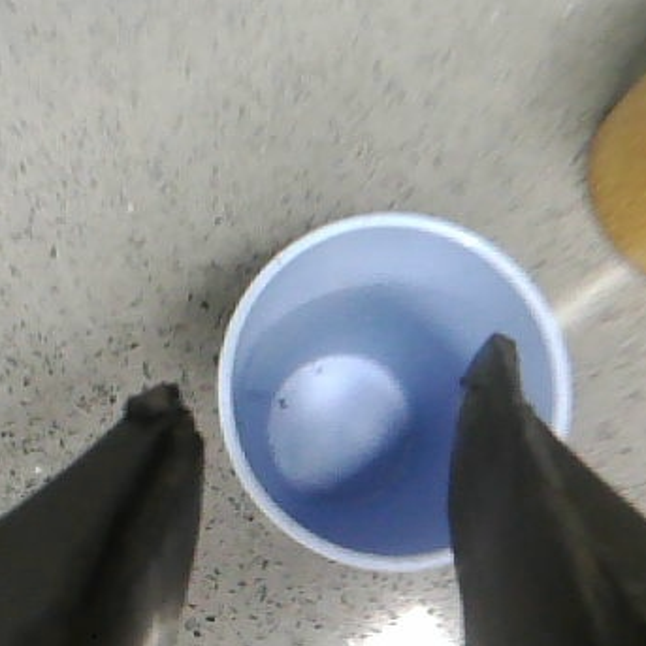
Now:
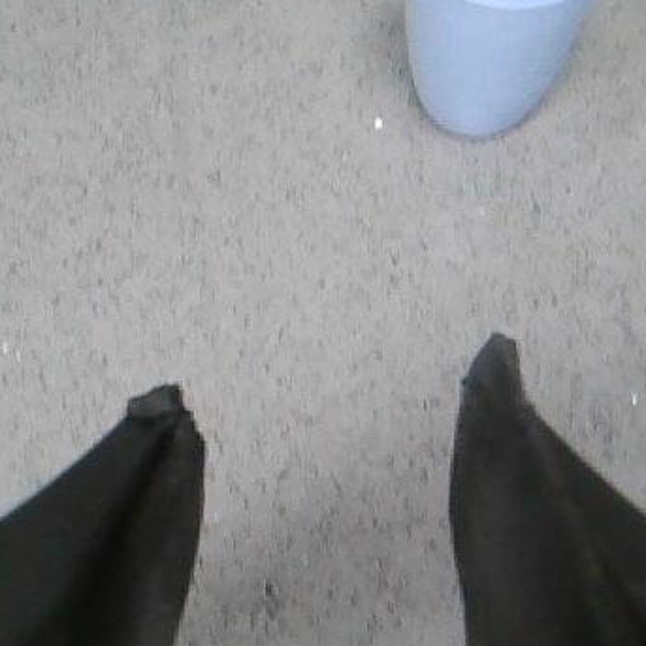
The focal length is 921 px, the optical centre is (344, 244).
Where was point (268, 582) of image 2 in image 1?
out of view
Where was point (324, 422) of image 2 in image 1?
out of view
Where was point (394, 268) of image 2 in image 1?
out of view
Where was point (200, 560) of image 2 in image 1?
out of view
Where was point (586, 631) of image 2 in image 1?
on the gripper
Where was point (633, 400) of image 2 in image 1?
out of view
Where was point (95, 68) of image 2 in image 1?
out of view
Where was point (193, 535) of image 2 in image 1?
on the gripper
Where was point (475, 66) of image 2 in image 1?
hidden
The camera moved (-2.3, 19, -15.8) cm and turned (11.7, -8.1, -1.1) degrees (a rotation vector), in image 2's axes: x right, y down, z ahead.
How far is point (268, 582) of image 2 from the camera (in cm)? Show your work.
Match in image 1: out of view, so can't triangulate
Depth ≈ 33.6 cm
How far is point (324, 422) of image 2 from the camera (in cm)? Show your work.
Match in image 1: out of view, so can't triangulate
Depth ≈ 36.3 cm
